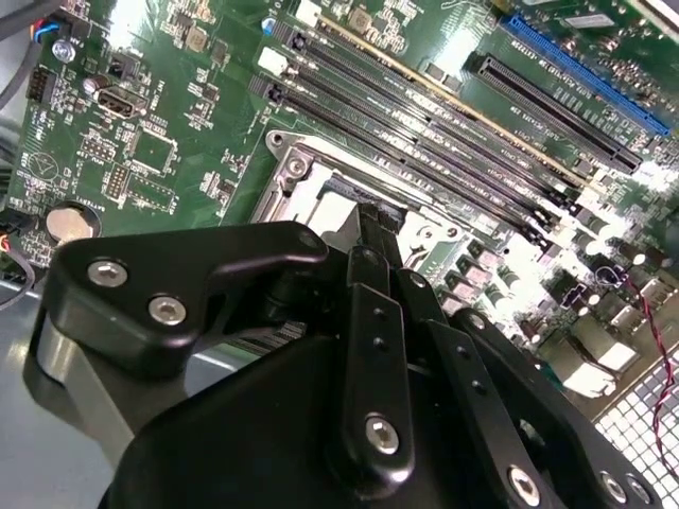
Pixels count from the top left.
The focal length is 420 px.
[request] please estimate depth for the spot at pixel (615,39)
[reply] About 124mm.
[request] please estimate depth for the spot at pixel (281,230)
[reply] About 112mm.
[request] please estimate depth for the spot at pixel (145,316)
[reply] About 69mm.
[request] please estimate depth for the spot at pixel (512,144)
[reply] About 186mm.
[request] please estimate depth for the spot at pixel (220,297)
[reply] About 94mm.
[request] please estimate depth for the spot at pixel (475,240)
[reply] About 209mm.
